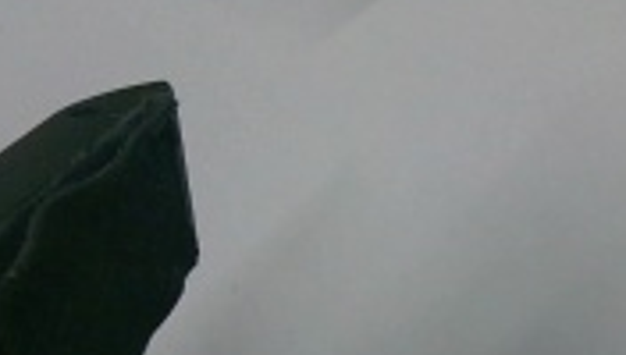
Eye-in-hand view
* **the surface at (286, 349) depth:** 14.1 centimeters
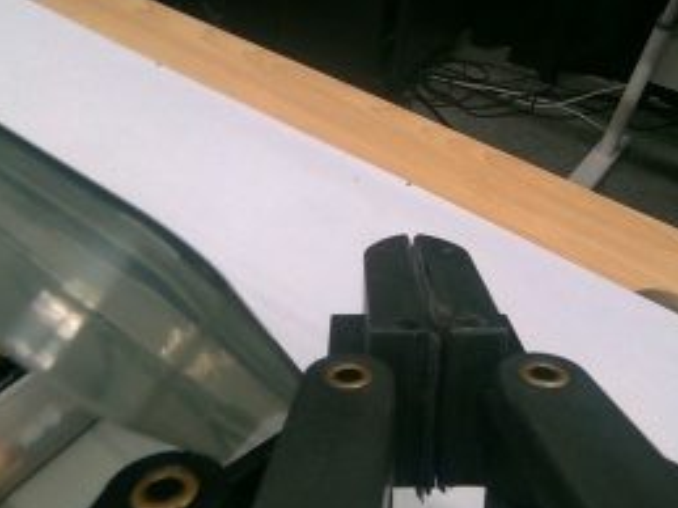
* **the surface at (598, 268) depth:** 31.0 centimeters
